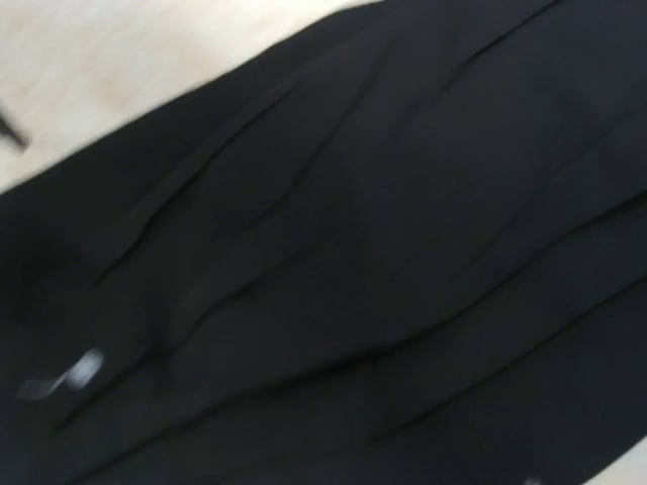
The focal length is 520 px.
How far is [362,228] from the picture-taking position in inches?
9.11

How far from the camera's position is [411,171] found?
23.7 cm

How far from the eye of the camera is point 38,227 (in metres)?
0.250

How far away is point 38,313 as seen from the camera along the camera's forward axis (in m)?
0.229

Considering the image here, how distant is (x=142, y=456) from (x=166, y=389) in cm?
3.0

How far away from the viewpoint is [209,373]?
0.210 m

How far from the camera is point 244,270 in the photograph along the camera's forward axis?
230 millimetres

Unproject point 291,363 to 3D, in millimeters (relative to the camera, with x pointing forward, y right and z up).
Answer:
(213, -11, -50)

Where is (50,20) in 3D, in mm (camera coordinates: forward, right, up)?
(318, -187, 155)

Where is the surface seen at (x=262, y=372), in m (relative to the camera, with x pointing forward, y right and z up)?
(0.210, -0.023, -0.054)

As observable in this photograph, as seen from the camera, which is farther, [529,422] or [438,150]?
[438,150]

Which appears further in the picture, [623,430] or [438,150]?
[438,150]

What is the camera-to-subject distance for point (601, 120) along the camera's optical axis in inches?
9.13

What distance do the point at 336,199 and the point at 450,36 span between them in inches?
4.36

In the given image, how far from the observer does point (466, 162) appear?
23.5cm

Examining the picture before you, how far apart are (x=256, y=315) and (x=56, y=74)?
211 mm

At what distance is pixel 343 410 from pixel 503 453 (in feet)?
0.223

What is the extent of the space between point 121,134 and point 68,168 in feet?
0.115

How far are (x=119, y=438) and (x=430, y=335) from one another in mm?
139

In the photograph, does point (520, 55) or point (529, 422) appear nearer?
point (529, 422)

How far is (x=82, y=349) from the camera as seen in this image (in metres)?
0.219
